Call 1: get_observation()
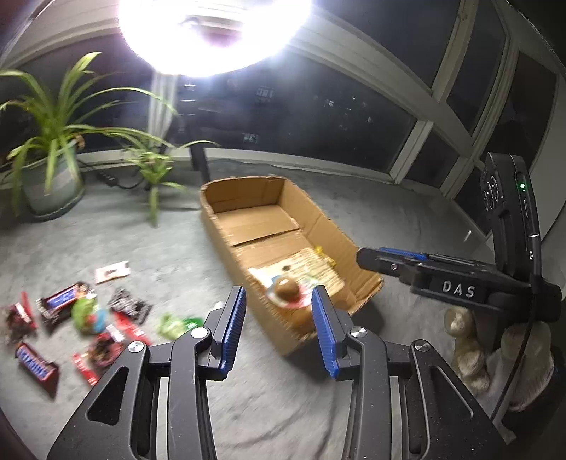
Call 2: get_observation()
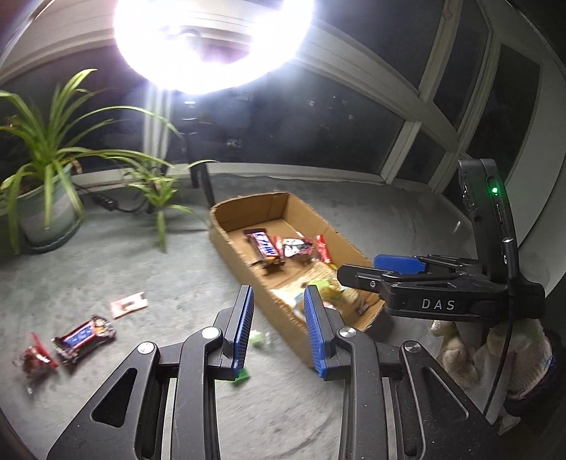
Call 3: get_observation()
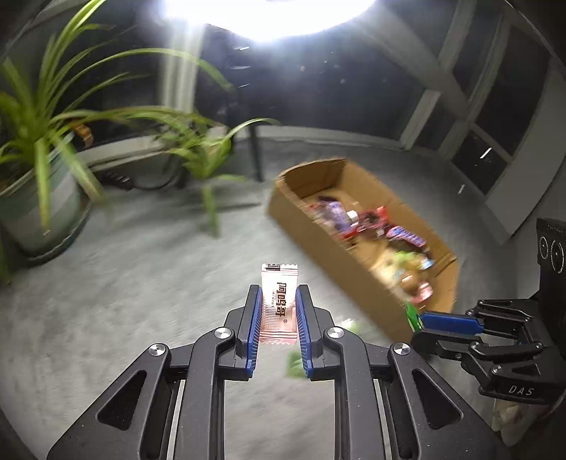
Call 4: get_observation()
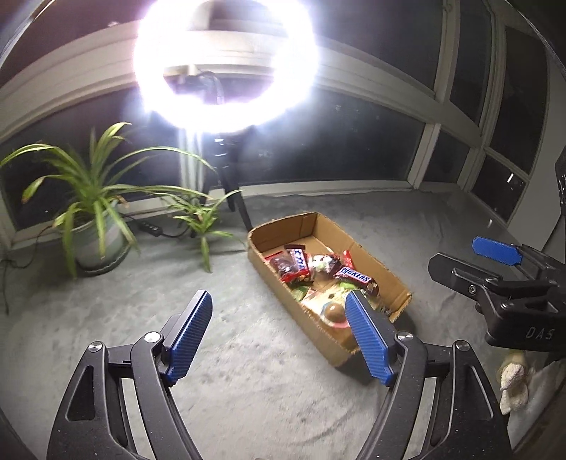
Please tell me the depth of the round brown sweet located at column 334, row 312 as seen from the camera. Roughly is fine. Approximately 26 centimetres.
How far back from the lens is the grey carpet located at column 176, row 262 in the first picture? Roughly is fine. I'd estimate 27 centimetres.
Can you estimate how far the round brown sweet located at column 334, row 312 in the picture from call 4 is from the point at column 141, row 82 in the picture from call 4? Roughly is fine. Roughly 42 centimetres.
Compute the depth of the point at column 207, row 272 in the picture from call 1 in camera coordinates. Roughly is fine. 28 centimetres or so.
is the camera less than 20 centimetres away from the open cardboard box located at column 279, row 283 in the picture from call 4 No.
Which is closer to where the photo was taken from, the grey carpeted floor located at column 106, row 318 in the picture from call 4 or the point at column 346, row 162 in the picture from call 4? The grey carpeted floor located at column 106, row 318 in the picture from call 4 sits closer.
